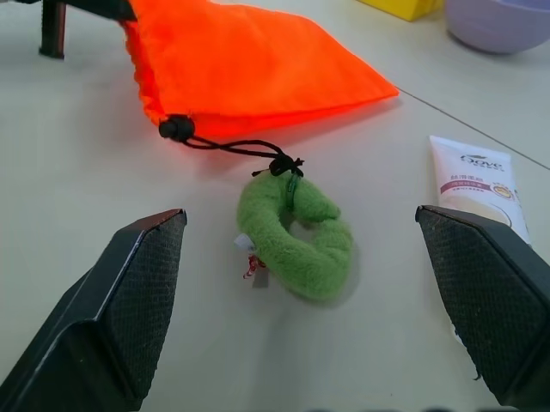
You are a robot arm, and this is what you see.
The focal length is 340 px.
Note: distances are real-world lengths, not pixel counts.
- distance from the spot at pixel (279, 359) to the spot at pixel (262, 106): 16.0 centimetres.
- the spot at pixel (417, 20) depth: 47.0 centimetres.
- the spot at pixel (480, 229) vs the spot at pixel (262, 106) closest: The spot at pixel (480, 229).
